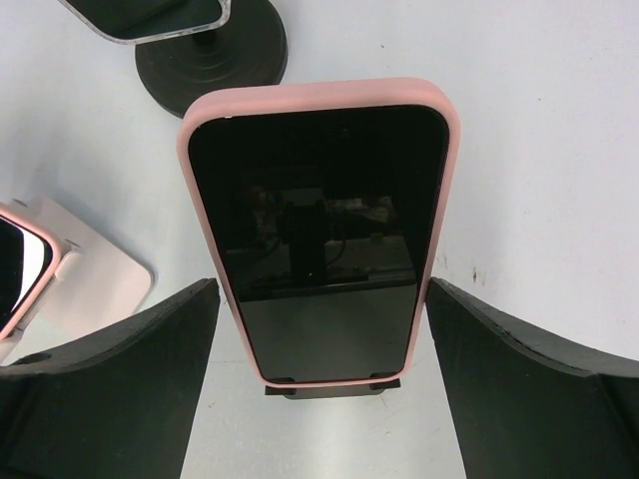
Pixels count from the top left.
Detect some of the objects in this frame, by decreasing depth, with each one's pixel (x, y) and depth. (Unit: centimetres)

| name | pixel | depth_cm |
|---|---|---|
| black round stand | [250, 50] | 27.9 |
| white watch stand | [101, 285] | 26.6 |
| pink smartwatch | [54, 265] | 19.0 |

